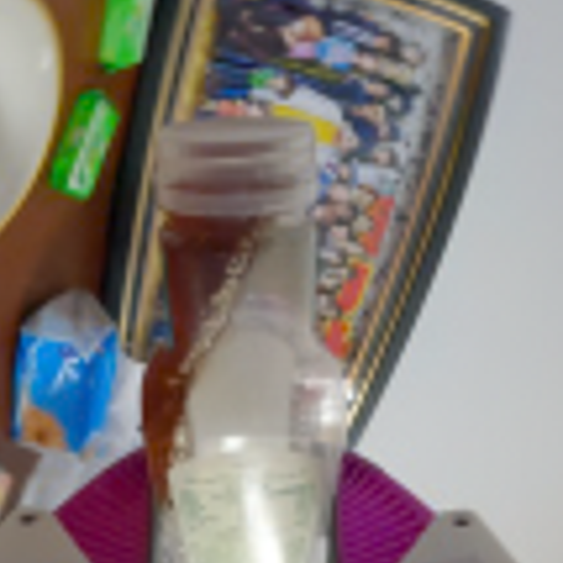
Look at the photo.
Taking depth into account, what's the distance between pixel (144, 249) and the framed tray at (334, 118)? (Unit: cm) Somewhere around 23.6 cm.
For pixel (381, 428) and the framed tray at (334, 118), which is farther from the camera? That would be pixel (381, 428).
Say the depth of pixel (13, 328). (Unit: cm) Looks like 32.6 cm.
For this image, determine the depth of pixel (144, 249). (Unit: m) It's roughly 0.467 m from the lens.
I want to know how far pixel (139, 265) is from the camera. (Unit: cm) Approximately 47.2 cm.
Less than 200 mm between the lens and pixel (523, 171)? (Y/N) N
